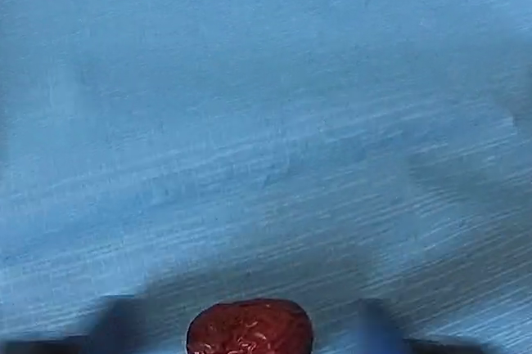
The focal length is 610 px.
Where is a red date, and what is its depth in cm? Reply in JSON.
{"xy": [250, 344], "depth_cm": 14.5}
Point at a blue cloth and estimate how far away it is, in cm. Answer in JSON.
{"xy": [266, 109], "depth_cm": 19.3}
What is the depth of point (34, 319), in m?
0.157
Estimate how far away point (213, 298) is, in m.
0.162
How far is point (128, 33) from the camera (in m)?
0.208
